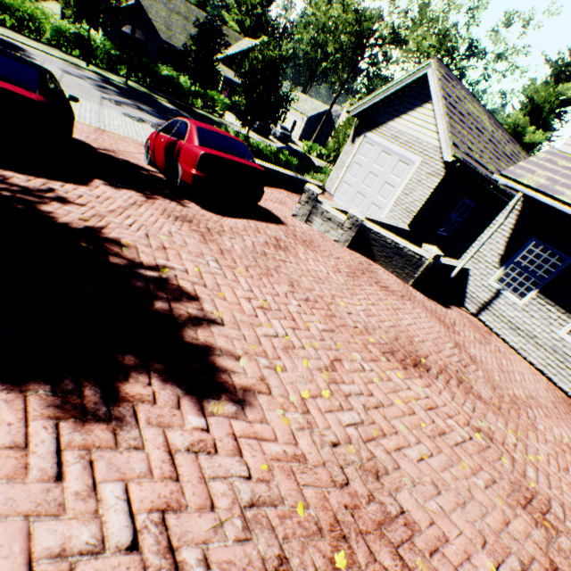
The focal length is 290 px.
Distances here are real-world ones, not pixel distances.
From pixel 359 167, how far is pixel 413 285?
7075 mm

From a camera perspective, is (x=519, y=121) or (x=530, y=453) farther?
(x=519, y=121)

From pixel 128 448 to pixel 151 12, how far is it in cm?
4192

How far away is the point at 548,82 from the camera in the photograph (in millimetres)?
19969

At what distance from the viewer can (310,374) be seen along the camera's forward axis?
3.46 m

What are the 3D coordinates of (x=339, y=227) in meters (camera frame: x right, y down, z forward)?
(1.44, -1.56, 7.62)

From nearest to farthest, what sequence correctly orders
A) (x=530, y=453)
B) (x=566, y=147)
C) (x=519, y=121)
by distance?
(x=530, y=453)
(x=566, y=147)
(x=519, y=121)

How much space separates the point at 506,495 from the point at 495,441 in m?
0.90

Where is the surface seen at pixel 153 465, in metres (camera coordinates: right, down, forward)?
(-0.96, 1.31, 2.08)

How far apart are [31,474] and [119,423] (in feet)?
1.73

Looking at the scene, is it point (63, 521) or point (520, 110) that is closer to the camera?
point (63, 521)

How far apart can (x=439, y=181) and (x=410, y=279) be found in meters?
4.32

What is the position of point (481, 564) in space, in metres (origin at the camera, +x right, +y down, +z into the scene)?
(1.78, 2.53, 2.59)

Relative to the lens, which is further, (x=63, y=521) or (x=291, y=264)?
(x=291, y=264)

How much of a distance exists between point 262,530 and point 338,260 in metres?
5.51

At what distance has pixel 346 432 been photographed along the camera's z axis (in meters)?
3.01

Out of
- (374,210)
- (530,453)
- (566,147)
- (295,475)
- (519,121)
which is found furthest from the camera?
(519,121)

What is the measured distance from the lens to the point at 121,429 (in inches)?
85.4

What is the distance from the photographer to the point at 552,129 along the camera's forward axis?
19859 mm

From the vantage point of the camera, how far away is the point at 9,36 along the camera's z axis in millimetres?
17109

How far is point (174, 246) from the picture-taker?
173 inches

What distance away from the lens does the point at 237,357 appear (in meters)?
3.20

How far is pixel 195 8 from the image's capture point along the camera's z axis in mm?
32781
